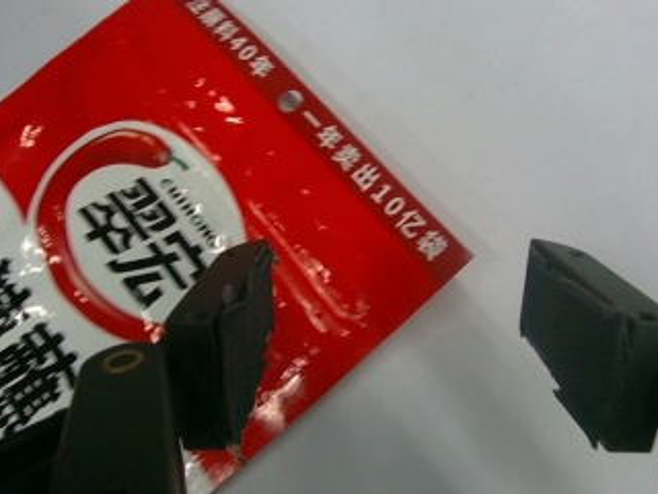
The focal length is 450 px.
Prompt: Estimate depth: the packet at (181, 196). [cm]
Response: 15.2

